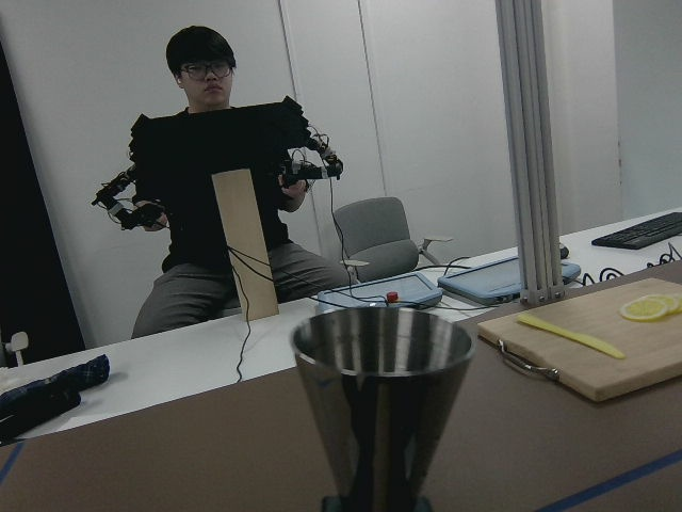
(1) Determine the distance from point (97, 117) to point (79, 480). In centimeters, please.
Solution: 209.7
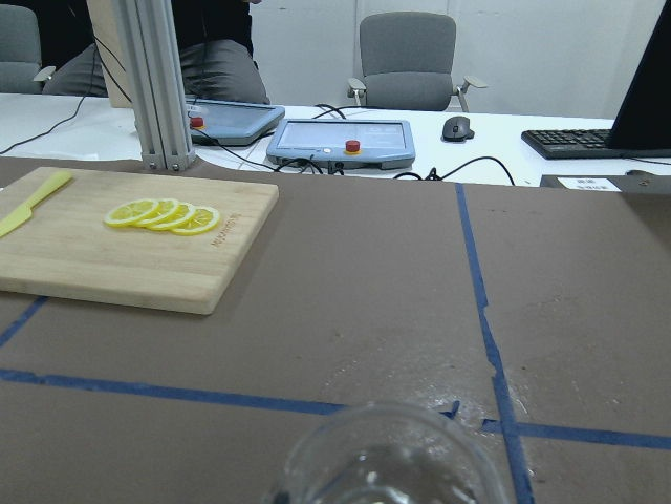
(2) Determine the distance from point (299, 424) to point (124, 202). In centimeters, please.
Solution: 37.0
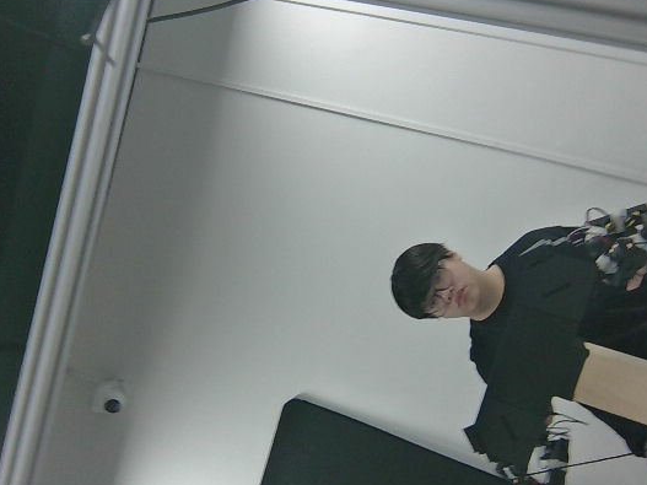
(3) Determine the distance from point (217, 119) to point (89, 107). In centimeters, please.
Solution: 209.5
